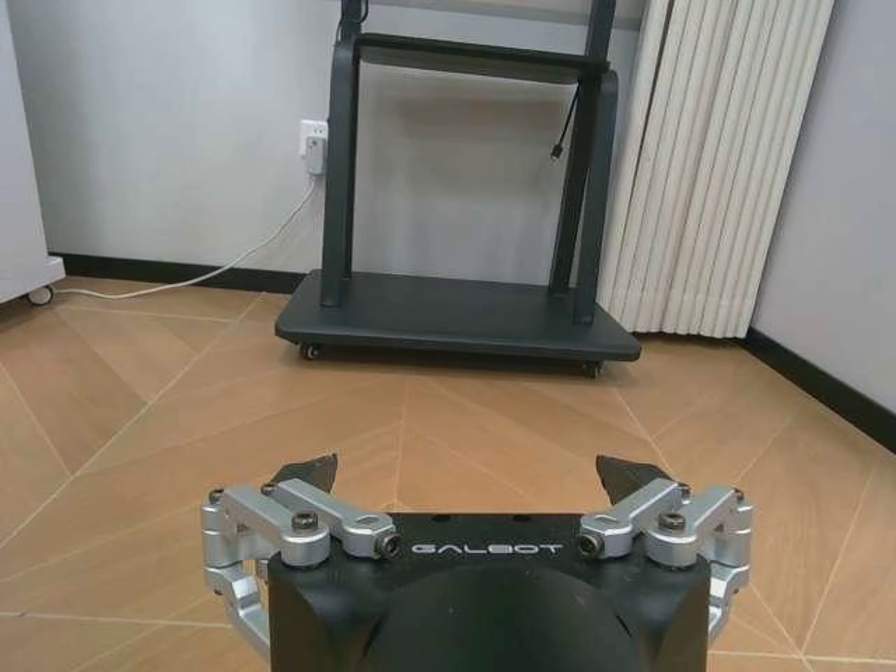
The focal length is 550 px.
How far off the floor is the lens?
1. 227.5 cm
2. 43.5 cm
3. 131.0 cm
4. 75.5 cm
2. 43.5 cm
